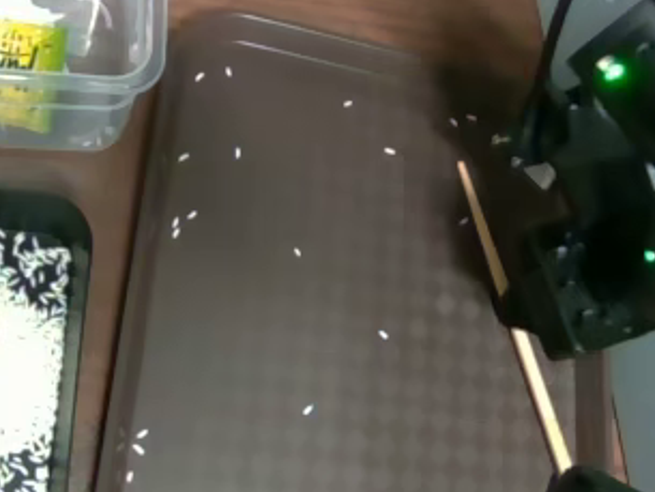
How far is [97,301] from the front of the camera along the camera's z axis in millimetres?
366

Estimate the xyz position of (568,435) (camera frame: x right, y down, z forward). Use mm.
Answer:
(144, 115, 448)

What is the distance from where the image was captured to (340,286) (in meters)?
0.420

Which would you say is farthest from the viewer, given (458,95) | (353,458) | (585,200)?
(458,95)

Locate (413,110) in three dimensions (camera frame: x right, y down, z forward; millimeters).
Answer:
(54, -89, 473)

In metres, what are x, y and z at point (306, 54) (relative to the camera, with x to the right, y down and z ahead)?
(-0.015, -0.123, 0.456)

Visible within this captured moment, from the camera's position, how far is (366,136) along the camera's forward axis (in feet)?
1.492

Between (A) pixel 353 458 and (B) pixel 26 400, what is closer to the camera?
(B) pixel 26 400

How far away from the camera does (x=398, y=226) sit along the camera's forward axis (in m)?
0.445

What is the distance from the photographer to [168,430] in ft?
1.184

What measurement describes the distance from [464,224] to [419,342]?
0.086 meters

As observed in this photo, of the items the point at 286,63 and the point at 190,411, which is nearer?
the point at 190,411

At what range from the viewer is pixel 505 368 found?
0.446 metres

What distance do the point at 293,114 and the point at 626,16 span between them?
20.9 cm

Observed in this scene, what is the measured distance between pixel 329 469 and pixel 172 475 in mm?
88

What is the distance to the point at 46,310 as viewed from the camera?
35.2 centimetres

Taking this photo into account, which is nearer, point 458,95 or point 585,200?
point 585,200

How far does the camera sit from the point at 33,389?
0.339 metres

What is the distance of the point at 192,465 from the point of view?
14.20 inches

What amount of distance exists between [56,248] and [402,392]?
214 mm

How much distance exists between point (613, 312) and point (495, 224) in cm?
13.2

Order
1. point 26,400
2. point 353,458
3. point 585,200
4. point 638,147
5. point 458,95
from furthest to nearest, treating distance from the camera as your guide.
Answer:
point 458,95 → point 353,458 → point 585,200 → point 26,400 → point 638,147

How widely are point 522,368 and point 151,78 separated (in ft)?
0.936
